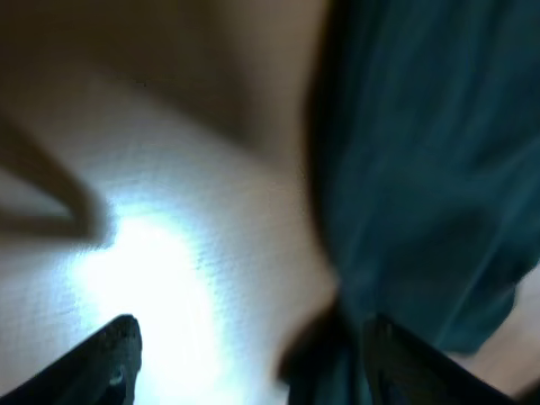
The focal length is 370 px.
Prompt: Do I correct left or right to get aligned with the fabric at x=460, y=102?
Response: It's right for the fabric at x=460, y=102.

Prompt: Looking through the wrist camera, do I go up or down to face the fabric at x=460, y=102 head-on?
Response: Move up in the image.

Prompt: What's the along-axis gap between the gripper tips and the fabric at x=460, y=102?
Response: 9.5 cm in the pointing direction.

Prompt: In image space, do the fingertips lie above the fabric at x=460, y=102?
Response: No.

